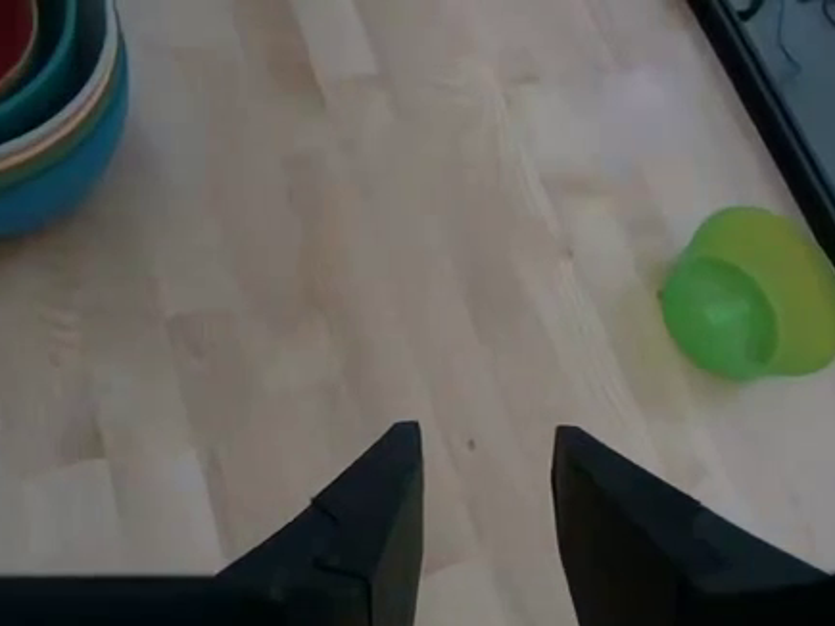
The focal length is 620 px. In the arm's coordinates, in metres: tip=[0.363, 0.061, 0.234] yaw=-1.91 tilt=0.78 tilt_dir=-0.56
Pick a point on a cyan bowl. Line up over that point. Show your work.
Cyan bowl: pixel (18, 114)
Going straight down, the gripper lands at: (344, 554)
Offset right in the picture ≈ -0.158 m
Offset up in the picture ≈ 0.168 m
Picture right, in the arm's axes = (cos(yaw), sin(yaw)) = (cos(-1.91), sin(-1.91)) = (-0.333, -0.943)
Picture up, in the arm's axes = (-sin(yaw), cos(yaw)) = (0.943, -0.333)
Move = offset right × picture right + offset up × picture up = -0.158 × (-0.333, -0.943) + 0.168 × (0.943, -0.333) = (0.211, 0.093) m
Target = tip + move = (0.363, 0.061) + (0.211, 0.093) = (0.574, 0.154) m
Distance to move = √(0.211² + 0.093²) = 0.231 m
Lined up already (within 0.02 m)? 0.231 ≥ 0.02, so no
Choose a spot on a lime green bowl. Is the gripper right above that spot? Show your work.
Lime green bowl: pixel (751, 296)
Going straight down, the gripper lands at: (344, 554)
Offset right in the picture ≈ 0.283 m
Offset up in the picture ≈ 0.180 m
Picture right, in the arm's axes = (cos(yaw), sin(yaw)) = (cos(-1.91), sin(-1.91)) = (-0.333, -0.943)
Picture up, in the arm's axes = (-sin(yaw), cos(yaw)) = (0.943, -0.333)
Move = offset right × picture right + offset up × picture up = 0.283 × (-0.333, -0.943) + 0.180 × (0.943, -0.333) = (0.076, -0.327) m
Target = tip + move = (0.363, 0.061) + (0.076, -0.327) = (0.439, -0.266) m
Distance to move = √(0.076² + (-0.327)²) = 0.336 m
Lined up (within 0.02 m)? 0.336 ≥ 0.02, so no
